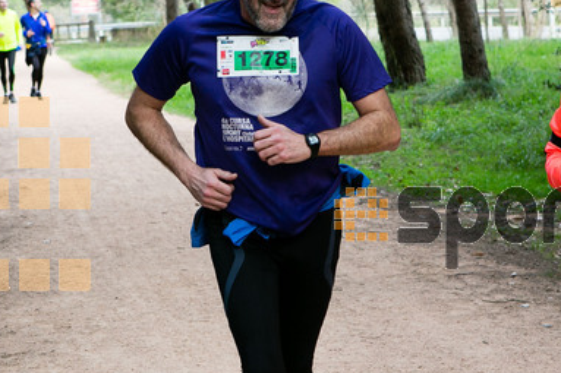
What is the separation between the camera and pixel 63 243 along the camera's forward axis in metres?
10.7

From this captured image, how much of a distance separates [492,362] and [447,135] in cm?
930

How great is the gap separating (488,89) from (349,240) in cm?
902

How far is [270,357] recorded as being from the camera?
3993mm

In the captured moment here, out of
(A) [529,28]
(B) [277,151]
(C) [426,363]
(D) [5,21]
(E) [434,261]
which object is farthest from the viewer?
(A) [529,28]

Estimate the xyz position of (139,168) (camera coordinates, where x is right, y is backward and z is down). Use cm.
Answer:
(-195, -1511, -24)

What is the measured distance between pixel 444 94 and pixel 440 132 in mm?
3223

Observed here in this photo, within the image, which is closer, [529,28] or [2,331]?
[2,331]

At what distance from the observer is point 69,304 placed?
8556mm

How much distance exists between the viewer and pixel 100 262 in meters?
9.91

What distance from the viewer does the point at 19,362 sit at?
7076 millimetres

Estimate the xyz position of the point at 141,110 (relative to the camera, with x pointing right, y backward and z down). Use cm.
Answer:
(-55, -431, -30)

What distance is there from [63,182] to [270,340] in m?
10.8

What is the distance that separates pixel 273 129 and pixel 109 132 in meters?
15.4

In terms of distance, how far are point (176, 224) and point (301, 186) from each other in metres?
7.51

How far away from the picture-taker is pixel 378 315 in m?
7.96

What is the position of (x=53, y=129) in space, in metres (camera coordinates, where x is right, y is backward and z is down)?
(-4.11, -19.72, -1.03)

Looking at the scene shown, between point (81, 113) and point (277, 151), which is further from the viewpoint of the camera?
point (81, 113)

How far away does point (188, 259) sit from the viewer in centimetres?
998

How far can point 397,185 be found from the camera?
43.1 feet

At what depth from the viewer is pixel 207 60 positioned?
13.3ft

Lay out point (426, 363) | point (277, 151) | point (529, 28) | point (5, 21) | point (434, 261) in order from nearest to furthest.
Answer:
point (277, 151), point (426, 363), point (434, 261), point (5, 21), point (529, 28)
